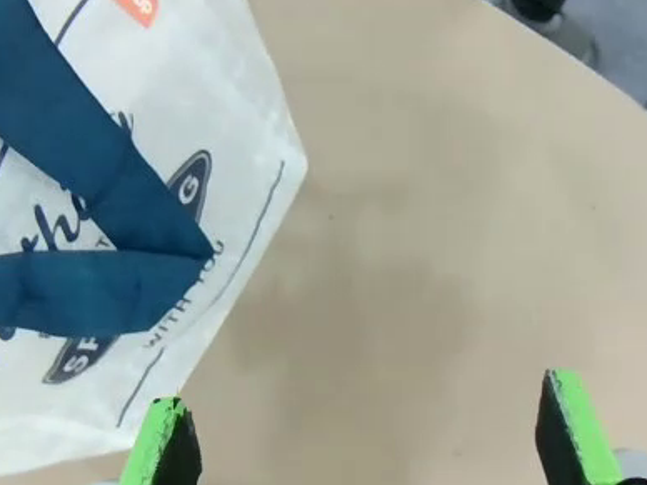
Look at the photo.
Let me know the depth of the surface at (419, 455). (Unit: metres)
0.415 metres.
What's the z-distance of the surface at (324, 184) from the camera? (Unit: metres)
0.426 metres.
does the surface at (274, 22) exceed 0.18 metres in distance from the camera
Yes.
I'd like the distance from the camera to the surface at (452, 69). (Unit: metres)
0.433 metres.
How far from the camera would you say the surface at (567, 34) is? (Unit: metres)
1.326 metres.
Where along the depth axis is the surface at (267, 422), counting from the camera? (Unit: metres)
0.416 metres.
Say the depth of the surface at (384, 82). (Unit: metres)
0.431 metres.
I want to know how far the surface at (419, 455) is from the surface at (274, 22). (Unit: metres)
0.338 metres.
